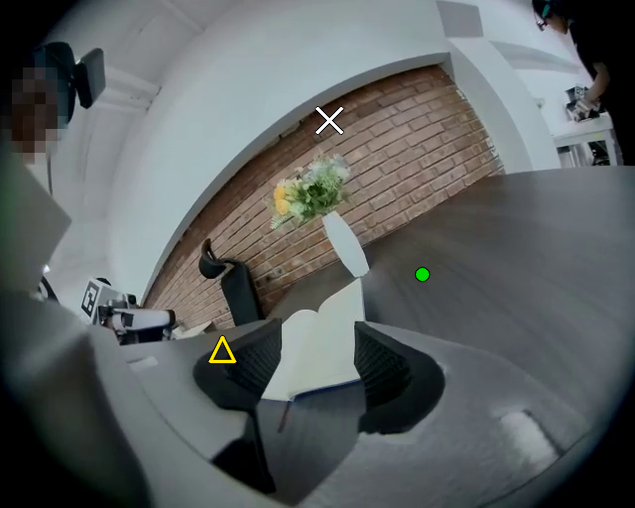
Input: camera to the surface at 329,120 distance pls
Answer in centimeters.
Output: 56
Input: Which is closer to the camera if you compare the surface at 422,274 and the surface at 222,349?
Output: surface at 222,349
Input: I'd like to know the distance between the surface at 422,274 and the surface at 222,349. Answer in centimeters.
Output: 34
